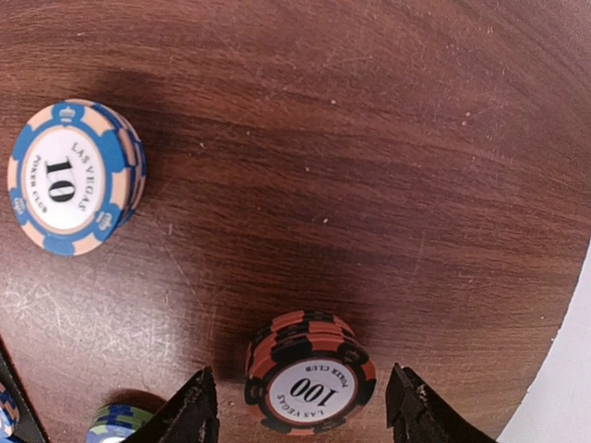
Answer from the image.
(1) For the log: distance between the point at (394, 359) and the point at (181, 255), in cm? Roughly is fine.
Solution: 9
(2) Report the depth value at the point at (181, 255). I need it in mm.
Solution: 89
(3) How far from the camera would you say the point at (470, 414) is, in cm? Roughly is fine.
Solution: 13
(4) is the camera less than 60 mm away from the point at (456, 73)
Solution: No.
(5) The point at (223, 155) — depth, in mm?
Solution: 85
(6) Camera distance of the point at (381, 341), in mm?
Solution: 106
